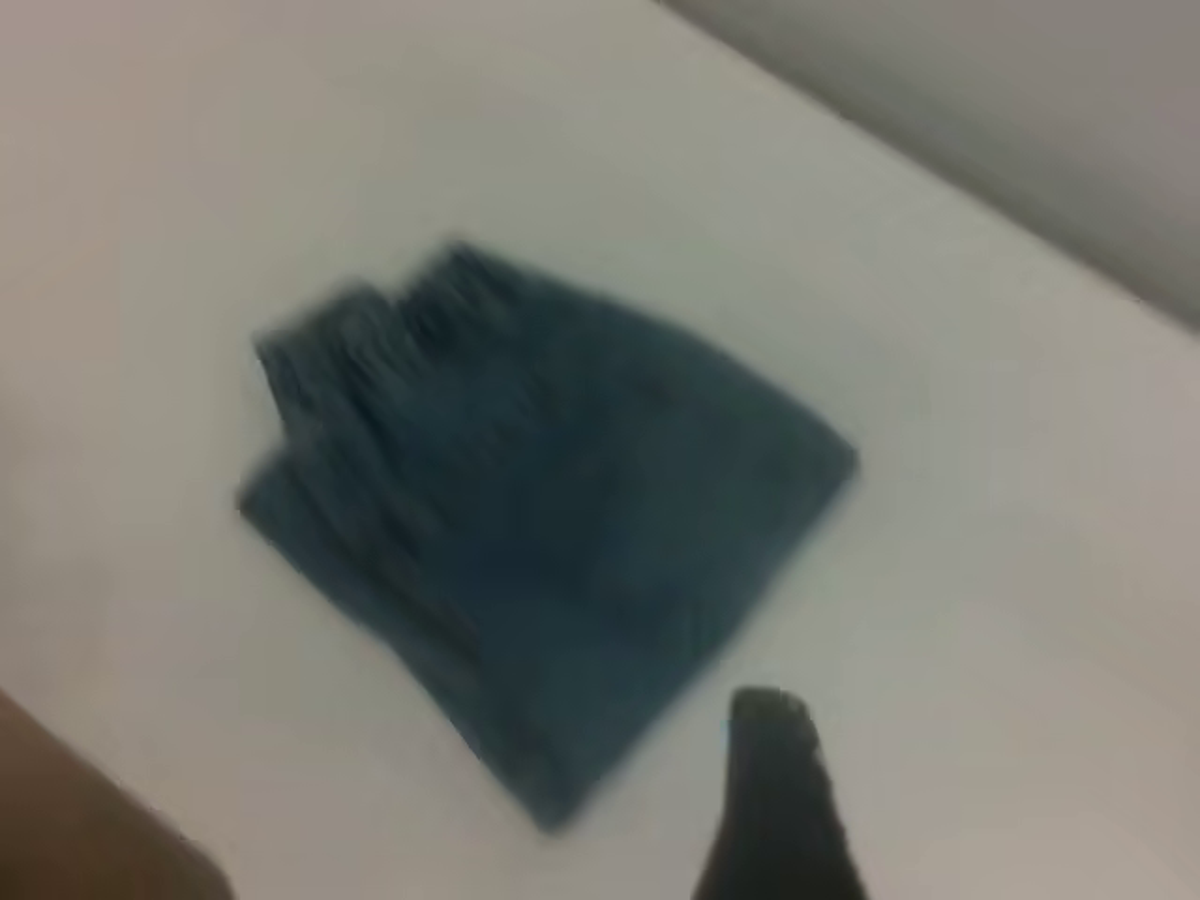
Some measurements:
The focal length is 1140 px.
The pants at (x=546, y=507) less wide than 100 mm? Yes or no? No.
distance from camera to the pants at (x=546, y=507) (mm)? 619
